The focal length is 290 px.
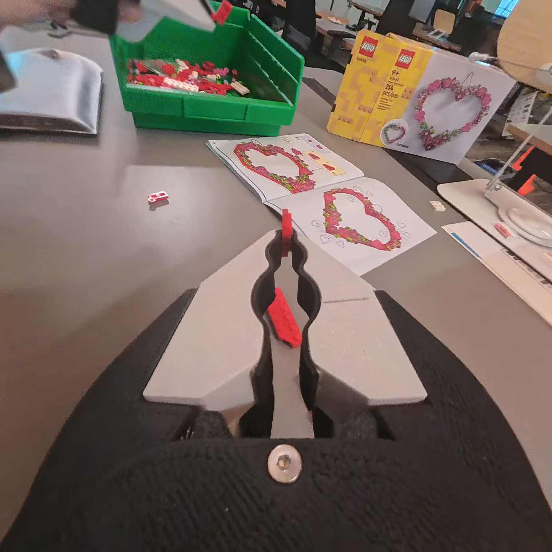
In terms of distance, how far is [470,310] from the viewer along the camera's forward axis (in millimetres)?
264

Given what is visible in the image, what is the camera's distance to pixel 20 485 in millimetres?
137

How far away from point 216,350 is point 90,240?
8.09 inches

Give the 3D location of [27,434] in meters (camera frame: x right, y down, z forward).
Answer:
(-0.118, 0.074, 0.149)

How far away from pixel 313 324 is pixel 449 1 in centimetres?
691.8

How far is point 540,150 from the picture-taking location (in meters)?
1.271

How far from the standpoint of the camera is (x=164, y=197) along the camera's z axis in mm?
275

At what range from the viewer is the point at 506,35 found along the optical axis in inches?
12.04

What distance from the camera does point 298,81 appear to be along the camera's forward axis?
35.4cm

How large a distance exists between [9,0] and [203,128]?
0.204 meters

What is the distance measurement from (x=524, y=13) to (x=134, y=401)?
490 millimetres

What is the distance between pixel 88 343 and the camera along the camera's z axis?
0.181m

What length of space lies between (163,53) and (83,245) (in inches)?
18.53

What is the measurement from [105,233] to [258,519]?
245 mm

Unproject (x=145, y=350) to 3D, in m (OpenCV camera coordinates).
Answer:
(-0.034, 0.019, 0.078)

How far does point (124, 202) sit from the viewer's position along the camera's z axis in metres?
0.266

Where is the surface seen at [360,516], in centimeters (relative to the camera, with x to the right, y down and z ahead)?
(1.3, 3.6, 4.6)

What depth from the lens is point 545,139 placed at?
1.237 m
